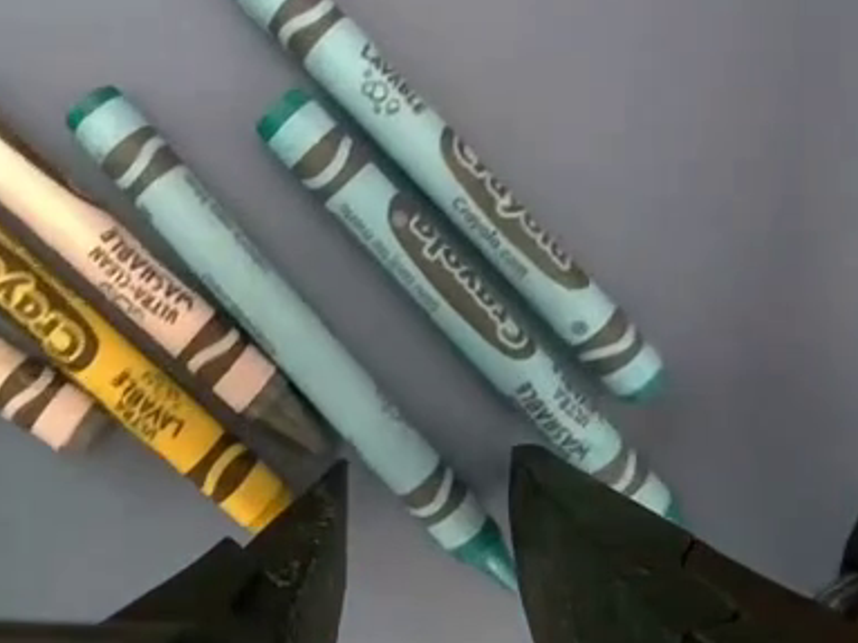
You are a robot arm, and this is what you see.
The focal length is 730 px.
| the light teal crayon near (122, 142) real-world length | 9.2 cm |
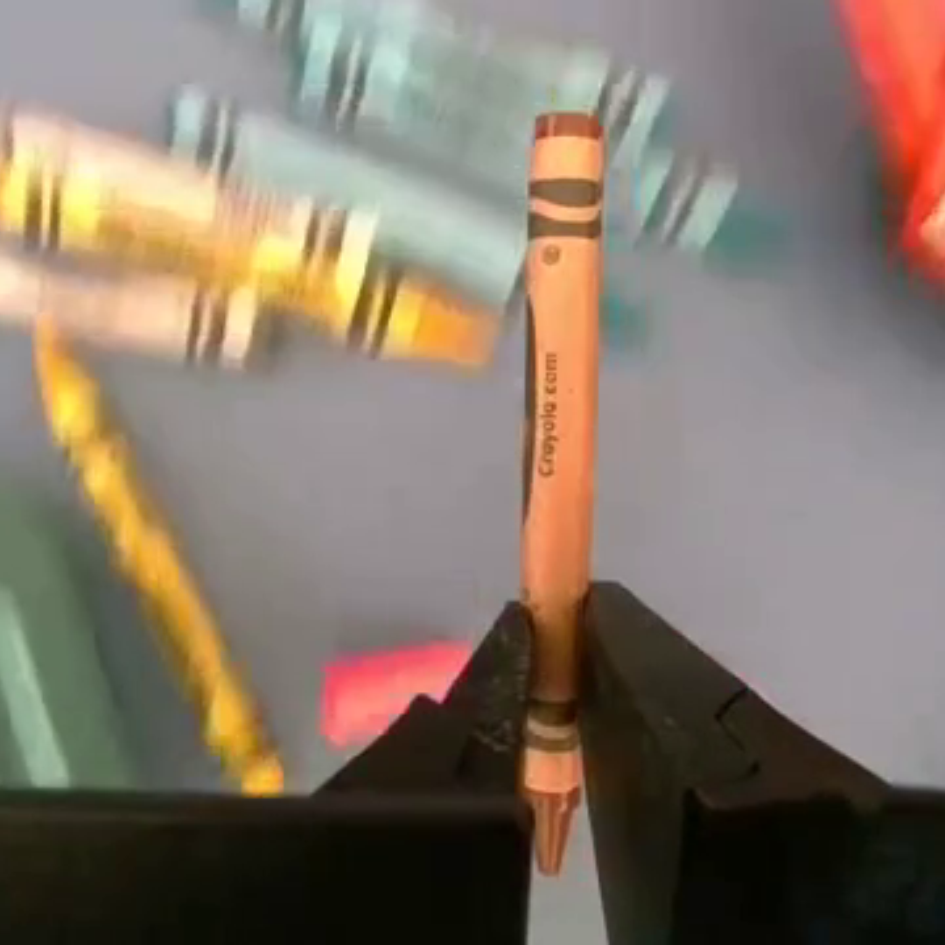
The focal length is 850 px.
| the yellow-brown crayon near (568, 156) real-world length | 8.5 cm |
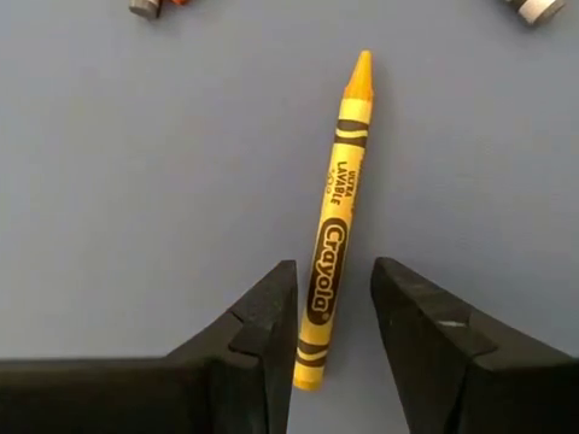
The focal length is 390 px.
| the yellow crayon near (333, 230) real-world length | 9.2 cm |
